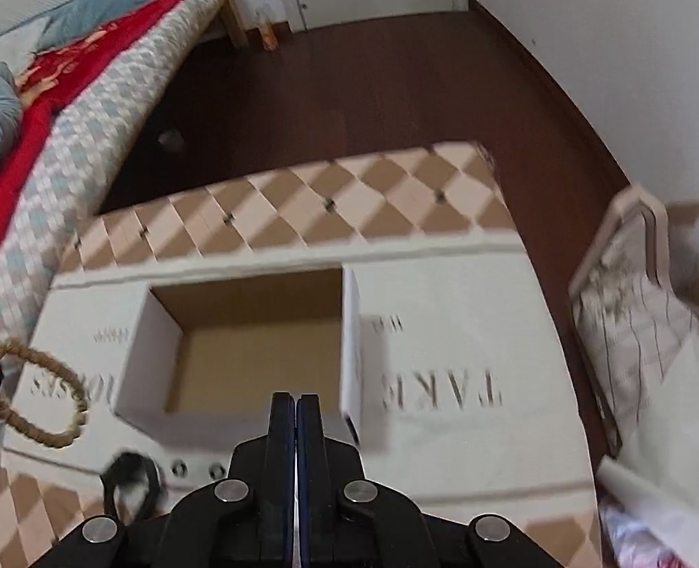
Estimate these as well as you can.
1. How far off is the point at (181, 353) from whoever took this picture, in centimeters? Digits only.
37.2
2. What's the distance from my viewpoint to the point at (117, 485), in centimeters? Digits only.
29.5
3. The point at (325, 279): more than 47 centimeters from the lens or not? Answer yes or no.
No.
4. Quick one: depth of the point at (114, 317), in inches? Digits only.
16.3
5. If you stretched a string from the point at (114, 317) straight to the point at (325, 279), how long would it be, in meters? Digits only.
0.256
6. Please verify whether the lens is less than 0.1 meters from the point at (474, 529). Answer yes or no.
Yes.
